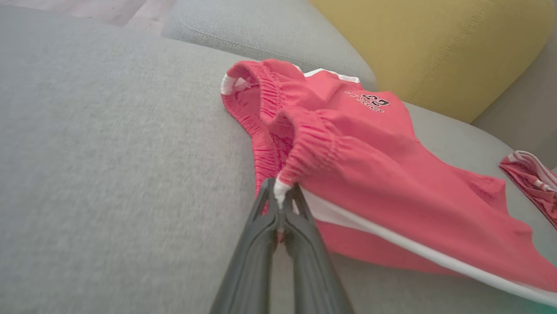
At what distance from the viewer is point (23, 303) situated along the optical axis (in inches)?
3.63

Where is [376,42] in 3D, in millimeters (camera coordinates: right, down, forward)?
(312, -364, 751)

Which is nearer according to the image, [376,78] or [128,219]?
[128,219]

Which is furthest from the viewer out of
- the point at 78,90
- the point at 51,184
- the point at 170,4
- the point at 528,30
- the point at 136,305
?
the point at 170,4

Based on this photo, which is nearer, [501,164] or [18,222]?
[18,222]

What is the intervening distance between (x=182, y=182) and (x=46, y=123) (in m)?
0.102

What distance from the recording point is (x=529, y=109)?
61.4 centimetres

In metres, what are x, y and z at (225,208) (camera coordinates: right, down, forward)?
(-0.035, 0.034, 0.153)

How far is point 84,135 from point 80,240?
0.254 ft

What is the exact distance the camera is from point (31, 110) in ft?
0.519

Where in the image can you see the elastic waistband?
(303, 145)

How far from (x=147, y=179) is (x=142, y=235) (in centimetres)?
3.8

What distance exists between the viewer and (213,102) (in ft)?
0.749

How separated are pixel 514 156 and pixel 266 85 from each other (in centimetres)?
42.1

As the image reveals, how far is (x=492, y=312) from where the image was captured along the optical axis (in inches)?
6.74

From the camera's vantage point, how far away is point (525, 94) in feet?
2.048

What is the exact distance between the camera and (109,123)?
171mm

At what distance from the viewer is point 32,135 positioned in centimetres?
14.5
